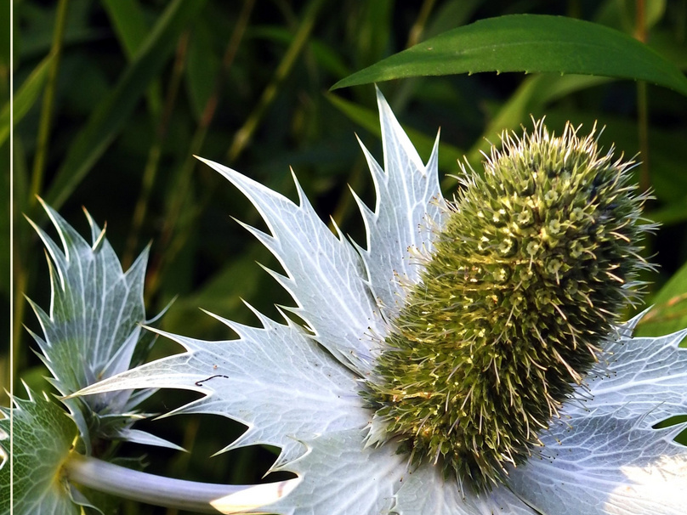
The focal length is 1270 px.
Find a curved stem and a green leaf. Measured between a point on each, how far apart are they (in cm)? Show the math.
Curved stem: at (146, 483), depth ≈ 13.0 cm
Green leaf: at (536, 53), depth ≈ 13.0 cm
Difference in the image plane ≈ 6.0 cm
Depth difference = 13.0 - 13.0 = 0.0 cm
Total distance = √(difference in the image plane² + depth difference²) = √(6.0² + 0.0²) = 6.0 cm
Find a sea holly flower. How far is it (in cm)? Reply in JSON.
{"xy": [466, 396], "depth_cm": 13.5}
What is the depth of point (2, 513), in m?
0.130
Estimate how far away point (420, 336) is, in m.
0.138
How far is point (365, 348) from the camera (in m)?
0.143
